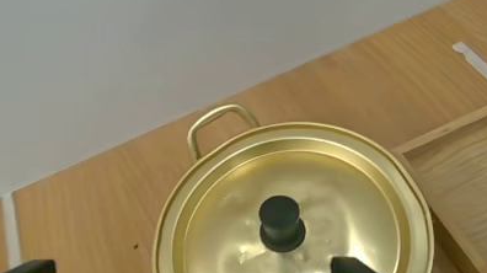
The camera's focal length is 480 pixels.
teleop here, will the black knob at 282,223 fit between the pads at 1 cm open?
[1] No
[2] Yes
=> 1
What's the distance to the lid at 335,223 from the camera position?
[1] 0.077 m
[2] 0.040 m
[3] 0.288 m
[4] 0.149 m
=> 3
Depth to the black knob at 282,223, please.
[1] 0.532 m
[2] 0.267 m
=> 2
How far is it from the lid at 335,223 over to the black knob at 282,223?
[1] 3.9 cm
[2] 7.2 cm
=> 1
